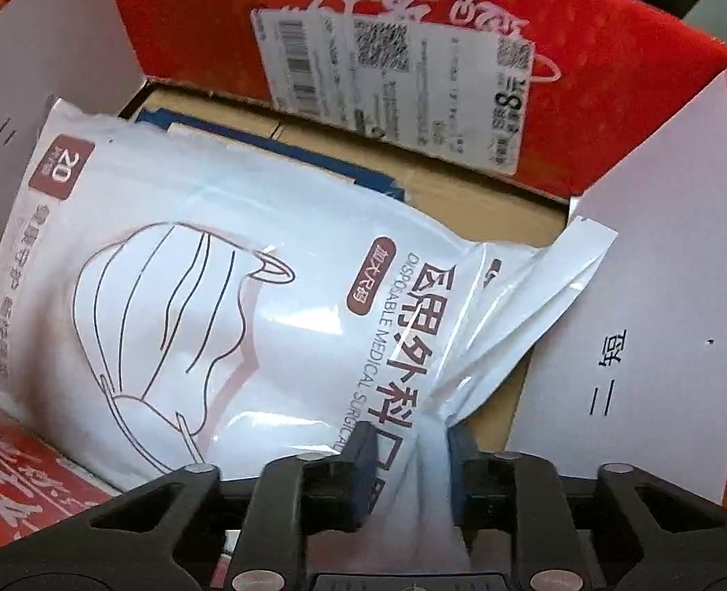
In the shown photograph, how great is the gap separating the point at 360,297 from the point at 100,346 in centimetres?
10.1

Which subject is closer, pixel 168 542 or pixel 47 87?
pixel 168 542

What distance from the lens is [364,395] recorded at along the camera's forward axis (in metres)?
0.15

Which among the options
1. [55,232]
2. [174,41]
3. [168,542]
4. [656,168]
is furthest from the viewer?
[174,41]

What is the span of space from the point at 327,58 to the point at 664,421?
203mm

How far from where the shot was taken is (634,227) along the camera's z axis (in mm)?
163

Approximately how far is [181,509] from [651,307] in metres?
0.14

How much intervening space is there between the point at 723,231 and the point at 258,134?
232mm

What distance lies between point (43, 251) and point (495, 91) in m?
0.20

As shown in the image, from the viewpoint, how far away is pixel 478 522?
0.296 feet

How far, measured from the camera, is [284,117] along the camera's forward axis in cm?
26.9

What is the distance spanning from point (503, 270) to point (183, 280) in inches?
4.32

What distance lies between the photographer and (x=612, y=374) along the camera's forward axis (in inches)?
5.47

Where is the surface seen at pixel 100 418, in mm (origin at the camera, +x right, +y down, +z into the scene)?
(-104, 46, 174)

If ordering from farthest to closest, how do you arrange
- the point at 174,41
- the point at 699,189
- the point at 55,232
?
the point at 174,41 > the point at 55,232 > the point at 699,189

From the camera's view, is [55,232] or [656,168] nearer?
[656,168]

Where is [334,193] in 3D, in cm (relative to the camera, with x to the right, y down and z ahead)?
(-1.1, -3.8, 18.7)

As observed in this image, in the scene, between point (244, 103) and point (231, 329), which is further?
point (244, 103)

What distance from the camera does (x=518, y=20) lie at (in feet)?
0.54

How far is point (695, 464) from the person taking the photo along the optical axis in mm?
90

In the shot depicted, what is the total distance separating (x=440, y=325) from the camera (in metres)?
0.15

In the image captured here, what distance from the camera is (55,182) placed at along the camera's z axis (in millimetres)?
194

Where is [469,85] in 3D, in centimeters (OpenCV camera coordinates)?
(4.4, -9.1, 20.2)
